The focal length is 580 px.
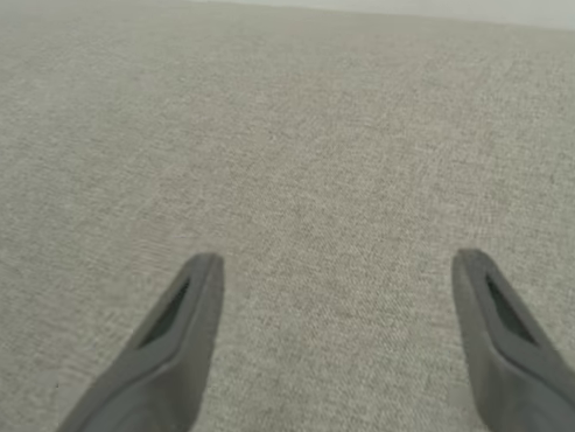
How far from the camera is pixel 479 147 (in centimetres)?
20.5

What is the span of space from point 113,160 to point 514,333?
0.185m

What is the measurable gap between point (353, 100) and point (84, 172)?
11.2 cm

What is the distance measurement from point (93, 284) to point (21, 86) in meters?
0.171

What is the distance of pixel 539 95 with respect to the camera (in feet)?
0.768

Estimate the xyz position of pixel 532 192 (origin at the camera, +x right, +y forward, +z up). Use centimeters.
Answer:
(8.0, 18.1, 0.8)

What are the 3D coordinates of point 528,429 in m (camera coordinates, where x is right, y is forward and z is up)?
(0.032, 0.070, -0.028)

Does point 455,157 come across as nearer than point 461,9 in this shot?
Yes

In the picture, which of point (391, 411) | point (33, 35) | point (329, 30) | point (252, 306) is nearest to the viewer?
point (391, 411)

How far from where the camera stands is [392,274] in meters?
0.162

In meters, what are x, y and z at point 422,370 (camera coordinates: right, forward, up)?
(0.033, 0.137, -0.038)

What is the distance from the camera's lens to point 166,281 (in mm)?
177

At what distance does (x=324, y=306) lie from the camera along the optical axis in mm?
158

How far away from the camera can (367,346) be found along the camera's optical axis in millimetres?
146

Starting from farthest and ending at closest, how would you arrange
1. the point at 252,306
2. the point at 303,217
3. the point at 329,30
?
1. the point at 329,30
2. the point at 303,217
3. the point at 252,306

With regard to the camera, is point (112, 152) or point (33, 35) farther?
point (33, 35)

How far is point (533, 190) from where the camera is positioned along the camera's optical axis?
18.1cm

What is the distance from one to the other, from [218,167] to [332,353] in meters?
0.098

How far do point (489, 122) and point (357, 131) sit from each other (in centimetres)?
5.2

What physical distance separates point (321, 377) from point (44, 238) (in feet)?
0.374

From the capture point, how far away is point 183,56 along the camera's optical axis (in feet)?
1.028

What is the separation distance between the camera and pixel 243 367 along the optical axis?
14.8 cm

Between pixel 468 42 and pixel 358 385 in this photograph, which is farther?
pixel 468 42
